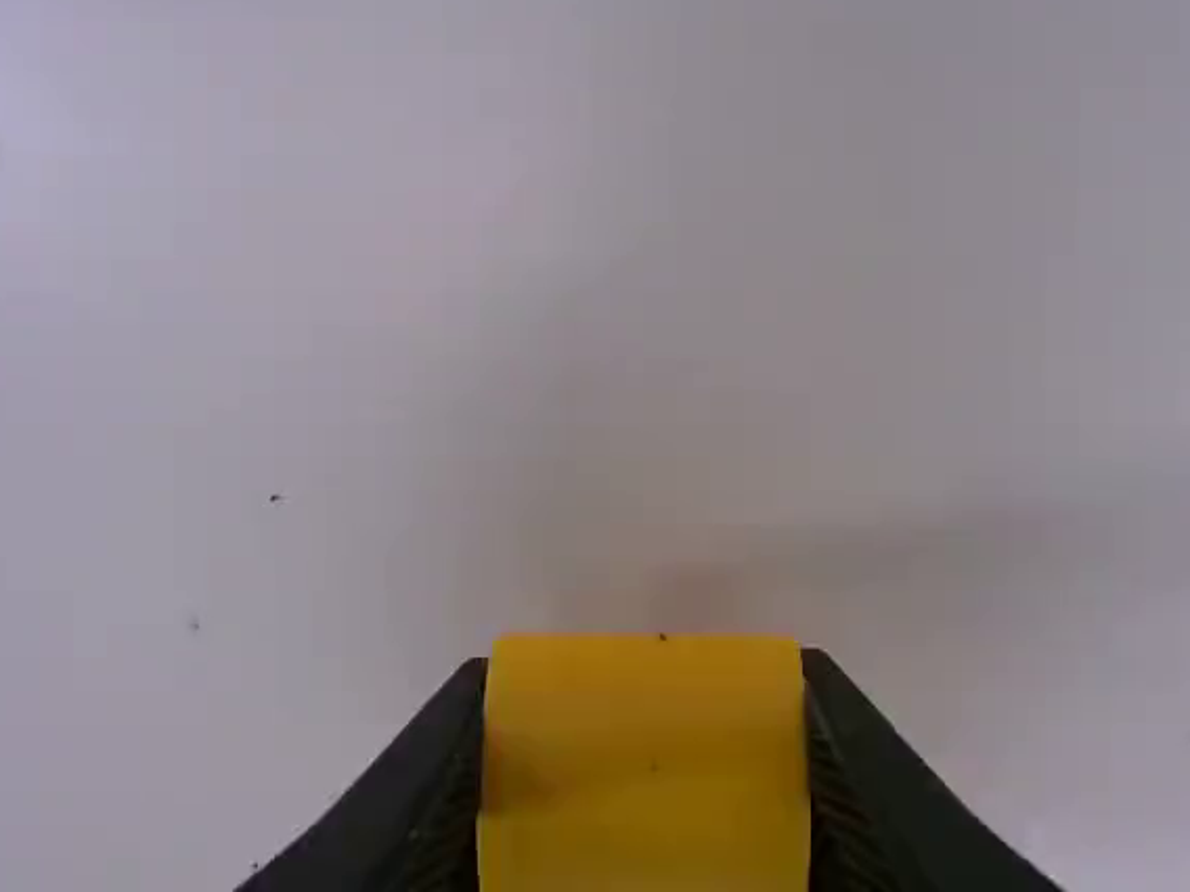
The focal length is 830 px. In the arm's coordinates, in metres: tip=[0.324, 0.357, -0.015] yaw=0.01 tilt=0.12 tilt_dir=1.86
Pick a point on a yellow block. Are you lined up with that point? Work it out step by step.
Yellow block: pixel (646, 790)
Where the gripper would land: (651, 700)
Error right in the picture: about 0.000 m
Error up in the picture: about 0.005 m, after correcting for the viewing angle (in raw pixels, the point is below the landing spot)
Picture right, in the arm's axes = (cos(yaw), sin(yaw)) = (cos(0.01), sin(0.01)) = (1.000, 0.010)
Picture up, in the arm's axes = (-sin(yaw), cos(yaw)) = (-0.010, 1.000)
Move = error right * picture right + error up * picture up = 0.000 * (1.000, 0.010) + 0.005 * (-0.010, 1.000) = (0.000, 0.005) m
Target = tip + move = (0.324, 0.357) + (0.000, 0.005) = (0.324, 0.362) m
Length of the move = sqrt(0.000^2 + 0.005^2) = 0.005 m
Lined up (within 0.02 m)? 0.005 < 0.02, so yes
